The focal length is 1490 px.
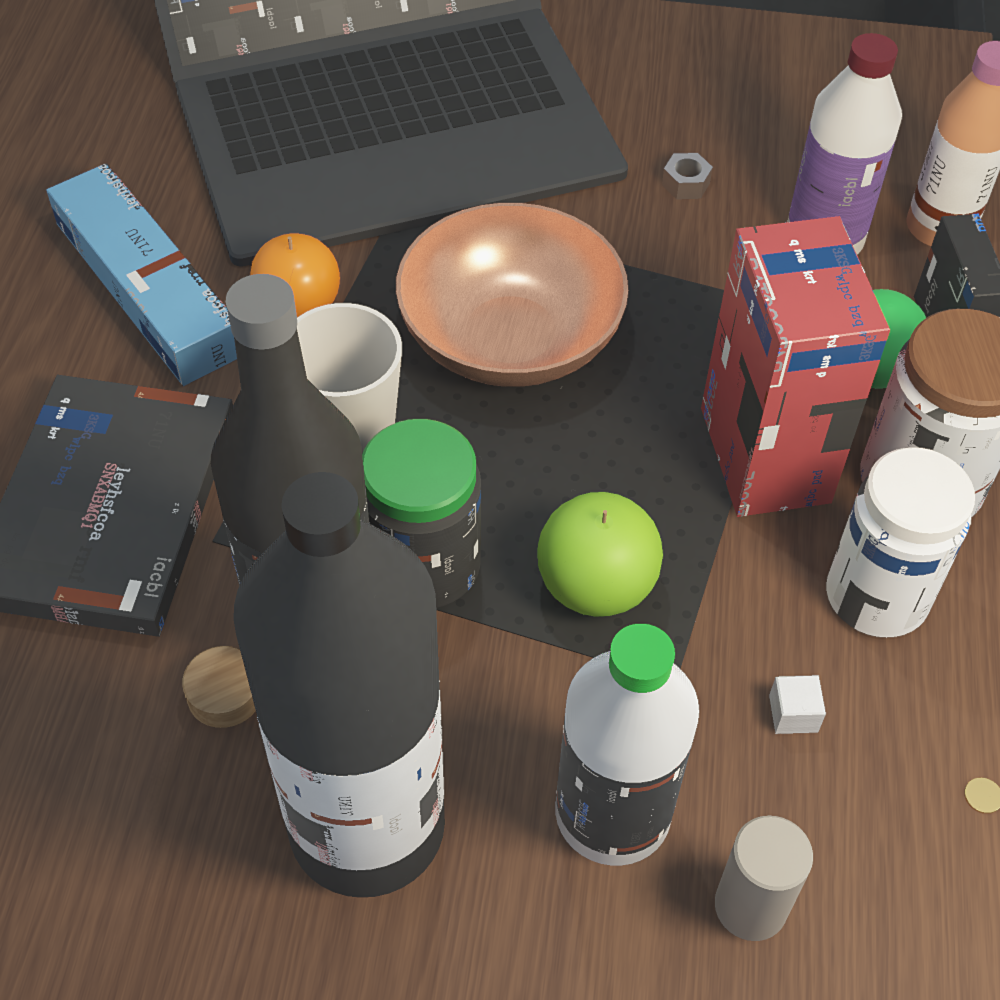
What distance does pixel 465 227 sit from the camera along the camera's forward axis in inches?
41.65

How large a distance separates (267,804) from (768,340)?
0.386 metres

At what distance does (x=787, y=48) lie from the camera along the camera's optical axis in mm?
1238

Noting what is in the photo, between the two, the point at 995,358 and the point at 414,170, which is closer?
the point at 995,358

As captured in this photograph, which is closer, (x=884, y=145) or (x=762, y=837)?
(x=762, y=837)

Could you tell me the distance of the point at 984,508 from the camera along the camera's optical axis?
971 millimetres

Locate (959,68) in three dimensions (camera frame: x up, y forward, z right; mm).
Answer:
(354, 1227, 377)

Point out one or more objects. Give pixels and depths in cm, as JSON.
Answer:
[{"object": "jar", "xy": [428, 499], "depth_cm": 83.5}, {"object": "bowl", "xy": [511, 293], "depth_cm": 106.7}]

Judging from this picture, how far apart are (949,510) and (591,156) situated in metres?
0.451

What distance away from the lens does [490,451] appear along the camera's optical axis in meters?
0.990

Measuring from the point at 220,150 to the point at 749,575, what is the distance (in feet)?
1.723

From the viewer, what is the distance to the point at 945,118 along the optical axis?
3.385ft

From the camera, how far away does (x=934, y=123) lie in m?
1.187

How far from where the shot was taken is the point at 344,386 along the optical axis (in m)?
0.970

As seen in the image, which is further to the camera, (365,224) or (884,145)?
(365,224)

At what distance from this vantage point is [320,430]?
2.370 feet

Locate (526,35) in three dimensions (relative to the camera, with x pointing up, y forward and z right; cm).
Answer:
(38.0, 122.3, 2.2)

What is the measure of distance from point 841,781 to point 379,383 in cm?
35.4
